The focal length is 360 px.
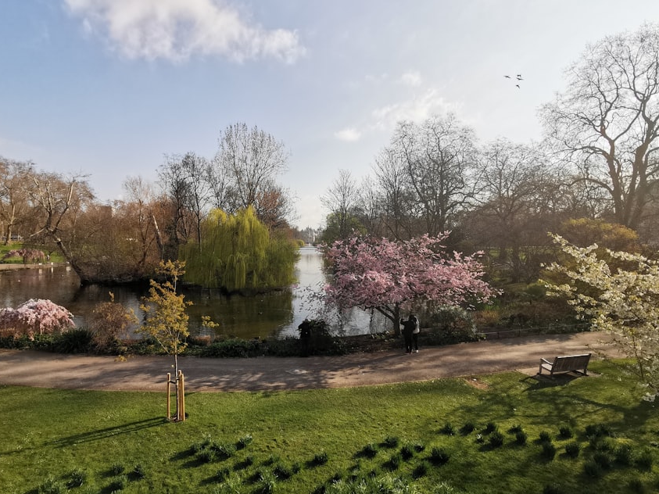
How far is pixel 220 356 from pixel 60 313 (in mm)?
7219

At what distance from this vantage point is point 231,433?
640 centimetres

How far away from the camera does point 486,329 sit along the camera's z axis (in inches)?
598

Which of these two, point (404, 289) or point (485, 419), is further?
point (404, 289)

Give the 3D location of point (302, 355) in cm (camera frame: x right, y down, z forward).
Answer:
(-92, 365, 1207)

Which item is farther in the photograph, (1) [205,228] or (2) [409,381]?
(1) [205,228]

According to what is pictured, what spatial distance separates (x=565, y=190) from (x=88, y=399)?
104 feet

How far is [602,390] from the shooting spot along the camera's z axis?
29.6 feet

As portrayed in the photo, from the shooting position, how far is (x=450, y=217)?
98.1 feet

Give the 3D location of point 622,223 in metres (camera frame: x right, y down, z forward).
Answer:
(19.59, -1.50, 25.88)

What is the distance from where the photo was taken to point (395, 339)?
13922 mm

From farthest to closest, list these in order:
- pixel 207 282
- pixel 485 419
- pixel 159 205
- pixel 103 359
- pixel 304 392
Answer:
1. pixel 159 205
2. pixel 207 282
3. pixel 103 359
4. pixel 304 392
5. pixel 485 419

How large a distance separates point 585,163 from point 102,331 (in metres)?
32.6

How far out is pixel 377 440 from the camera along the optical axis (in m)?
6.24

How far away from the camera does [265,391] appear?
873 cm

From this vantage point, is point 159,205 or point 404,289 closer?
point 404,289

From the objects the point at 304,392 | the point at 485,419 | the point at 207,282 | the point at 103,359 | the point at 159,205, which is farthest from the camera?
the point at 159,205

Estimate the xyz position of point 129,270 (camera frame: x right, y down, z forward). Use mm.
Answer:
(-19814, 2309, 34489)

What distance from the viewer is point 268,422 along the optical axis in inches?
271

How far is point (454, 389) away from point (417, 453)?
144 inches

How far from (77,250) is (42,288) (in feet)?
25.4

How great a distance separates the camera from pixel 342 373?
10.4 metres

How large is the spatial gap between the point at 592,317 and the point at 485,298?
6170 millimetres
